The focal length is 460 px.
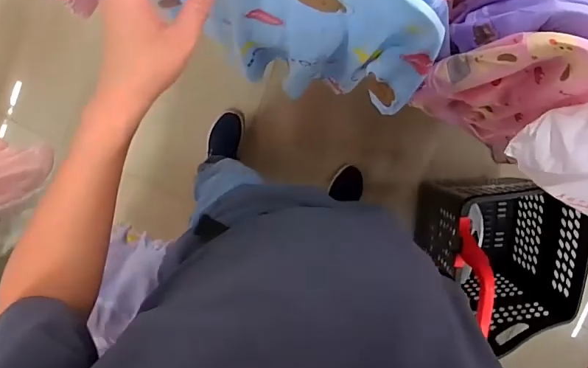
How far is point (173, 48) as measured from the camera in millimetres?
323

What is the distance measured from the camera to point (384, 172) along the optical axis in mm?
1451

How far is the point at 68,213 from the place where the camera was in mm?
317

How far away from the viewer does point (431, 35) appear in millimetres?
425

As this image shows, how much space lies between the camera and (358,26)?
0.485 m

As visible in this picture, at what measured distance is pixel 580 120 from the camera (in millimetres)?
445

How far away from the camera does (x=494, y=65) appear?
47.9 centimetres

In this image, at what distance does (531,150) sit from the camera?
497mm
